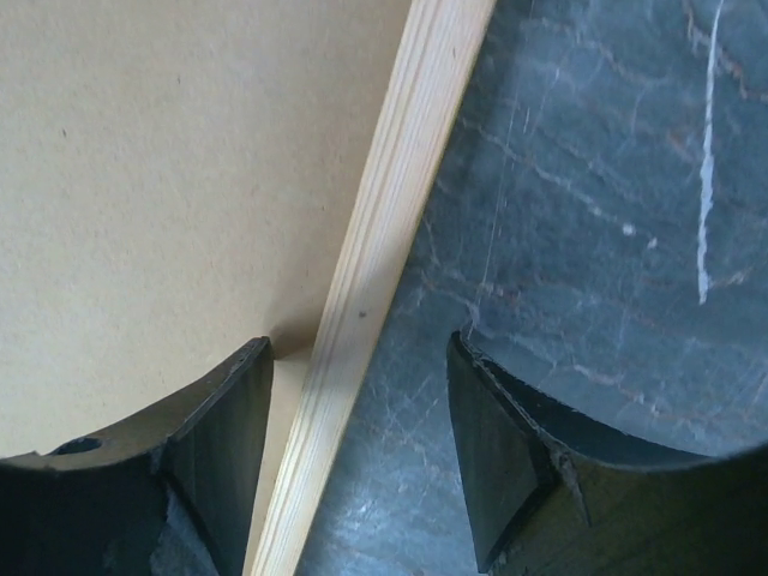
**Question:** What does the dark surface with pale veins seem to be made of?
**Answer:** It looks like stone, or something finished to look like marble.

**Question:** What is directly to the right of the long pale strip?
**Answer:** The dark, veined surface

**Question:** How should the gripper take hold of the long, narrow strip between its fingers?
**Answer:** Line the fingers up with the two sides of the strip and close them gently so it doesn't twist.

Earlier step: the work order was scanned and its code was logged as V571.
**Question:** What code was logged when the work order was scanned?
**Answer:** The code logged was V571.

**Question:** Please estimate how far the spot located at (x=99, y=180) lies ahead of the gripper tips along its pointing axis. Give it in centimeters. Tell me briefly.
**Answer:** About 3.6 cm.

